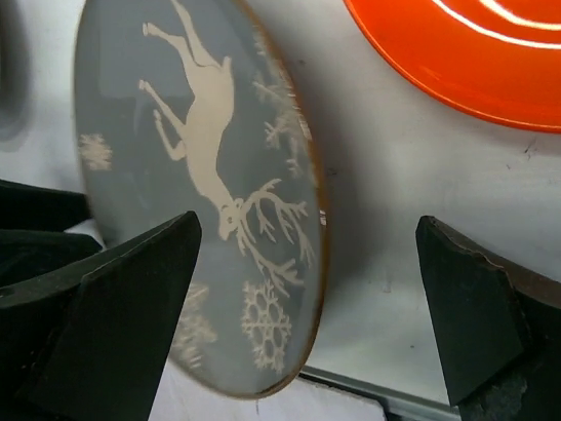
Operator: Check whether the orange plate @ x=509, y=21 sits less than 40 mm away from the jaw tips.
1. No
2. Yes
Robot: 1
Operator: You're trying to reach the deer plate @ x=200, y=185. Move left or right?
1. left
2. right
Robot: 1
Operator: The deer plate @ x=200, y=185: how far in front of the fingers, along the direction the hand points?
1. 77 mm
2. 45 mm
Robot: 2
